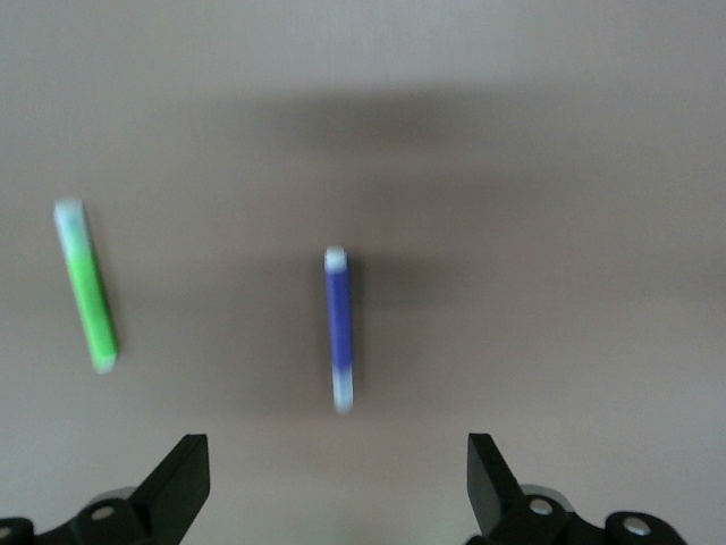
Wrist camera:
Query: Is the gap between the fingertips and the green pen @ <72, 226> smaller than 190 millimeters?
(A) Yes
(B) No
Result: (B)
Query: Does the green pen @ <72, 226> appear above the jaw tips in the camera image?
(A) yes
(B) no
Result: (A)
